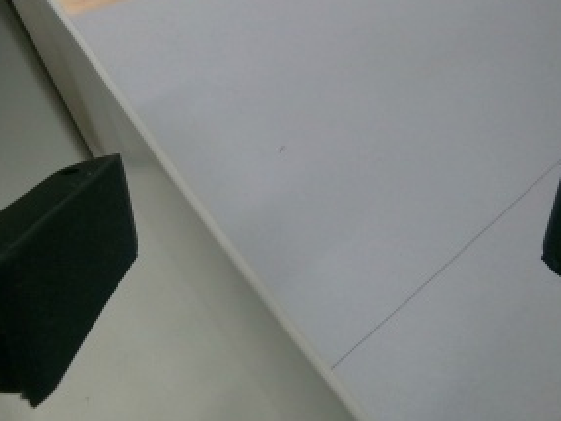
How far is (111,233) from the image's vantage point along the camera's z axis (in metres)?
0.08

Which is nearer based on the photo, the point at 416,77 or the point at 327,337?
the point at 327,337

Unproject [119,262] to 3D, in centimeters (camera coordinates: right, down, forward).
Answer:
(-3.2, 1.0, 8.6)

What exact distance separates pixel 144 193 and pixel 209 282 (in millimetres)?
54

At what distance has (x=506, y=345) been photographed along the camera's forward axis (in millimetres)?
219

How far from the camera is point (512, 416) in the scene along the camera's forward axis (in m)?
0.20

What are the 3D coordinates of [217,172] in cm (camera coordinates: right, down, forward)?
(-3.7, -2.3, 25.6)

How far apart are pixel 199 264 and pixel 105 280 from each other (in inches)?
3.67

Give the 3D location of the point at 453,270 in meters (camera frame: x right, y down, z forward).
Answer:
(0.100, 0.035, 0.239)

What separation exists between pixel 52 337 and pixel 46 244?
0.047 feet

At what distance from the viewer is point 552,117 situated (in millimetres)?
314

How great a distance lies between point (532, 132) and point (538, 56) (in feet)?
0.32

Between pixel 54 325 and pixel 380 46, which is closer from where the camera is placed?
pixel 54 325

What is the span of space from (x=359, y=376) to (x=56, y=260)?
17.0 cm

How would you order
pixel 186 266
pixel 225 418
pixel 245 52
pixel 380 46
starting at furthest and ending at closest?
pixel 380 46 → pixel 245 52 → pixel 186 266 → pixel 225 418

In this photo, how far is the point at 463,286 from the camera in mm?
234

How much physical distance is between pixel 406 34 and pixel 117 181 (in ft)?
1.07

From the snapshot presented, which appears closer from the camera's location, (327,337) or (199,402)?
(199,402)

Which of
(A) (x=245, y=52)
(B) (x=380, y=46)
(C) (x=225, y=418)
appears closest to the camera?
(C) (x=225, y=418)

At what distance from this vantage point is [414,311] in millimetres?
223

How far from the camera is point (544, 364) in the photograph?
8.47 inches

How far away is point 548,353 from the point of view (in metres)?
0.22

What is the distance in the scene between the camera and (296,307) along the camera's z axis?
21.9 centimetres
